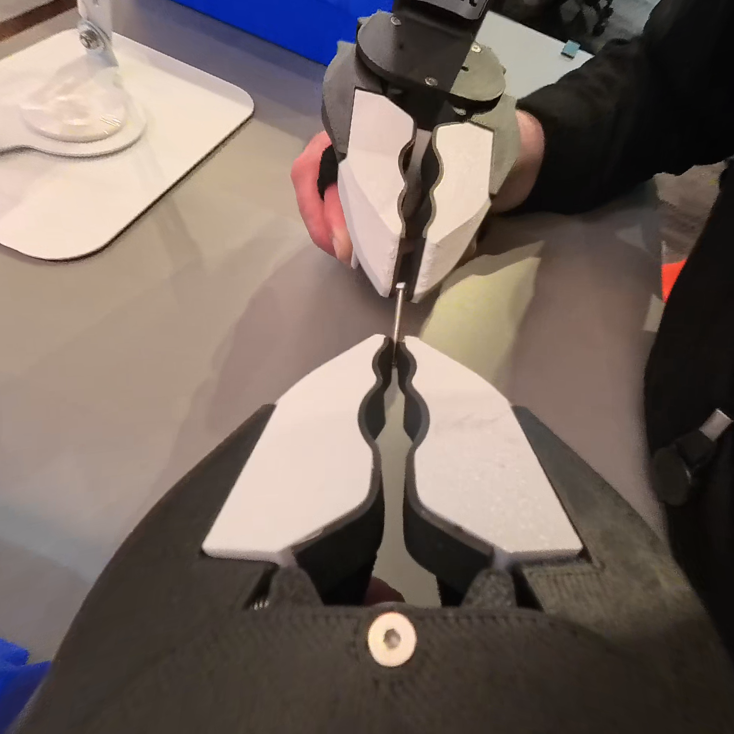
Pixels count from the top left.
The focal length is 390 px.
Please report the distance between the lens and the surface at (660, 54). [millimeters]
280 millimeters.

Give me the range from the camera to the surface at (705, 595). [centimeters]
19.0 centimeters, roughly.

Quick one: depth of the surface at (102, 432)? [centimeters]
That's 20.5 centimeters.

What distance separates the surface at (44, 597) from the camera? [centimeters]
About 17.2 centimeters from the camera.

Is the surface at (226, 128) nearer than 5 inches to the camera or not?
No.

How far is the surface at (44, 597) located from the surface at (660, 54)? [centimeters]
About 50.2 centimeters.

